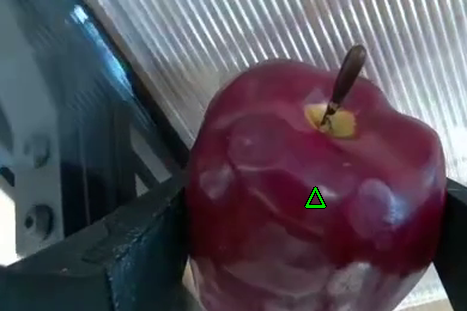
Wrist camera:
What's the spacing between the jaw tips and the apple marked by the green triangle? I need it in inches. around 1.4 inches
